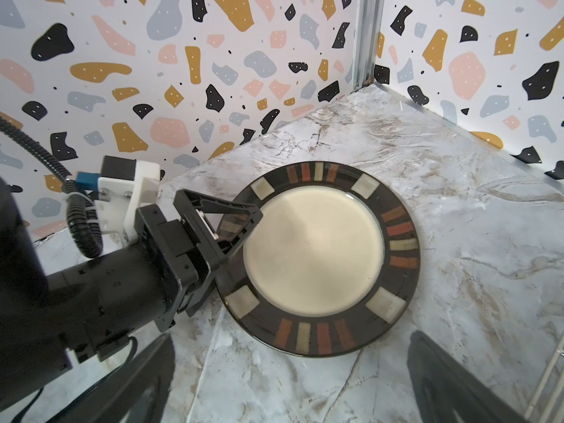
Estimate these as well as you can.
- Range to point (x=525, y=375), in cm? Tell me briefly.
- The distance from the camera to point (x=525, y=375) is 18.9 centimetres.
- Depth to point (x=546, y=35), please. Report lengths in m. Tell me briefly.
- The distance from the camera to point (x=546, y=35) is 0.264 metres.
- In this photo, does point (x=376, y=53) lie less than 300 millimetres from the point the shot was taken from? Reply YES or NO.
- NO.
